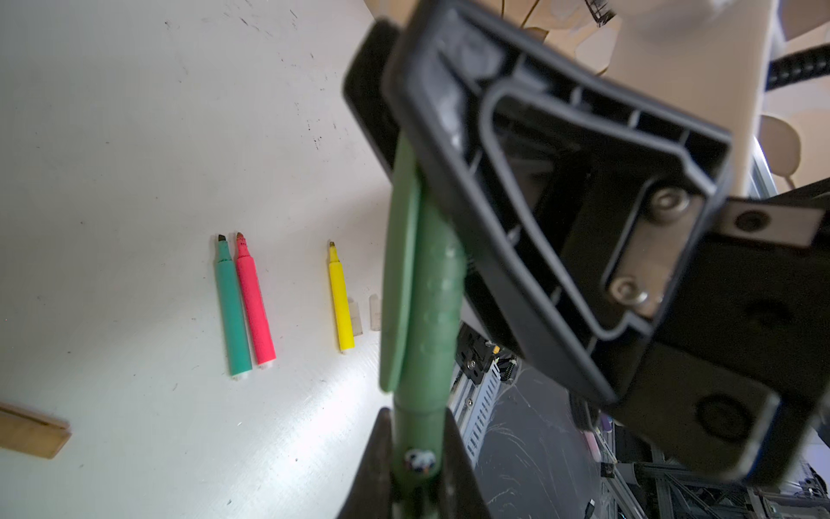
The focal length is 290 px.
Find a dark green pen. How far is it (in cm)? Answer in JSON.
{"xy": [226, 271], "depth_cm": 25.5}
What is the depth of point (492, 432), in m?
0.430
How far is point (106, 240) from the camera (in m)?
0.217
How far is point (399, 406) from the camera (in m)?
0.066
